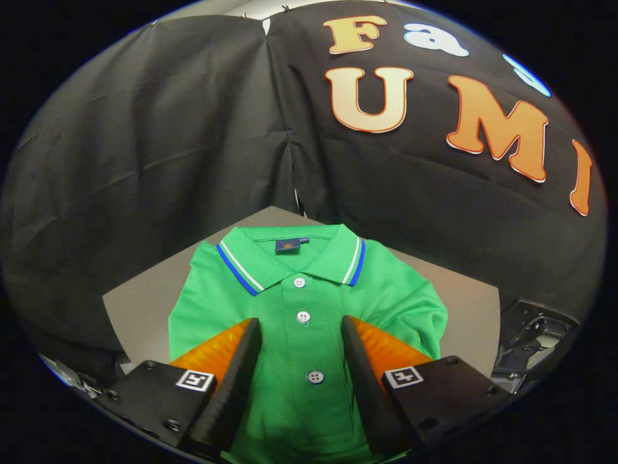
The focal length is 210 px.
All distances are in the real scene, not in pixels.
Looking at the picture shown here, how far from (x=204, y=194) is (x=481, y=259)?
110.9 cm

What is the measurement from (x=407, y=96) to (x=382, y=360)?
79.8cm

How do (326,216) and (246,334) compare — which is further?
(326,216)

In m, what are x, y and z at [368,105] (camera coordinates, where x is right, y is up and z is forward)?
(0.223, 0.538, 0.623)

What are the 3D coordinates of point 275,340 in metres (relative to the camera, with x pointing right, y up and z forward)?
(-0.022, -0.084, 0.124)

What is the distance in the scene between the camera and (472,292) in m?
0.199

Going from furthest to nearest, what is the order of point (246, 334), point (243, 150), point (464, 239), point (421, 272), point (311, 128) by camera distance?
point (311, 128)
point (243, 150)
point (464, 239)
point (421, 272)
point (246, 334)

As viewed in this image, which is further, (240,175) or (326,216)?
(326,216)

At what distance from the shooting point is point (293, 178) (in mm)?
1000

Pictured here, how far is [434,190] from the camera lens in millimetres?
643

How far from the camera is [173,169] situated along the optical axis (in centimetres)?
59.8

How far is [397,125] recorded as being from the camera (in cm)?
60.4

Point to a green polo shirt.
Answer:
[306,309]

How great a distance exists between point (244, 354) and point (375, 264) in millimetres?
142

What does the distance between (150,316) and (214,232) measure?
0.707 meters

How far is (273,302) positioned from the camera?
5.99 inches

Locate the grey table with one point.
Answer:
[141,309]

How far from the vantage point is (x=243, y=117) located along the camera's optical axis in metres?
0.701

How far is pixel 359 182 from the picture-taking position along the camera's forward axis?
850 mm
